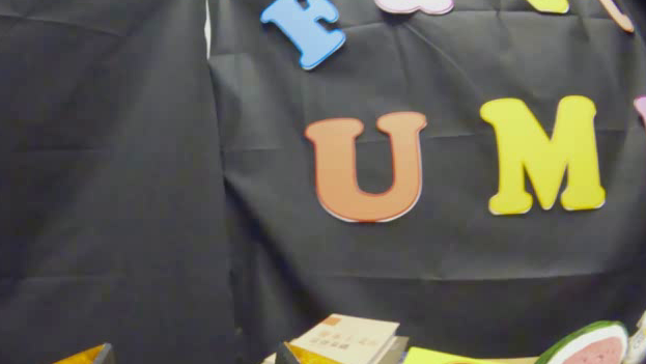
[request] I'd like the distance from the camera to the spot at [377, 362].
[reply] approx. 529 mm
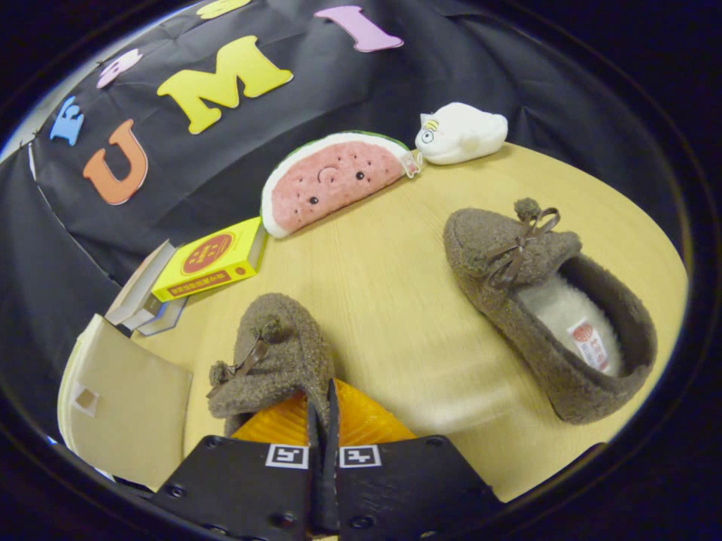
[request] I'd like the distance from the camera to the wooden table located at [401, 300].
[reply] approx. 233 mm
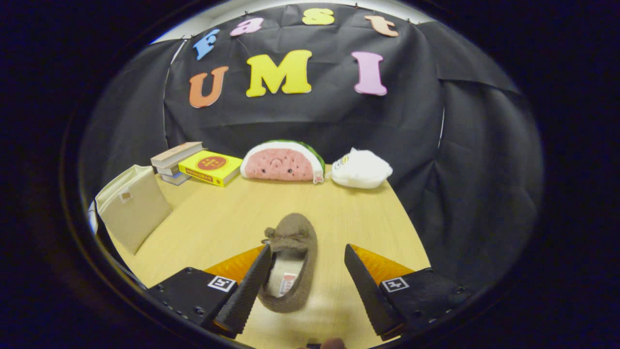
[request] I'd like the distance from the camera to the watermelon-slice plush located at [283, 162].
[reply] approx. 507 mm
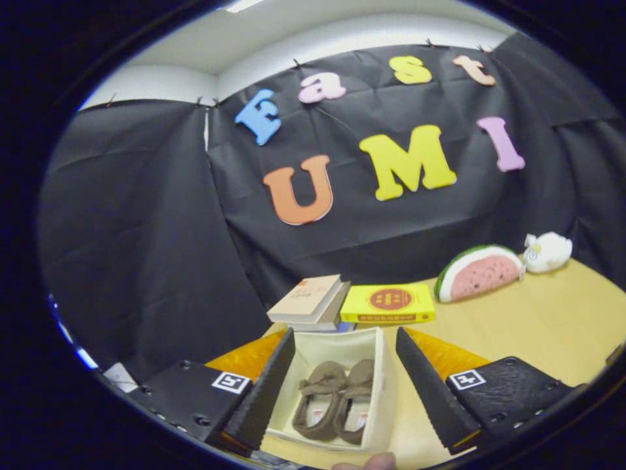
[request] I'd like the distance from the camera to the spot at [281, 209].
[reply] approx. 990 mm
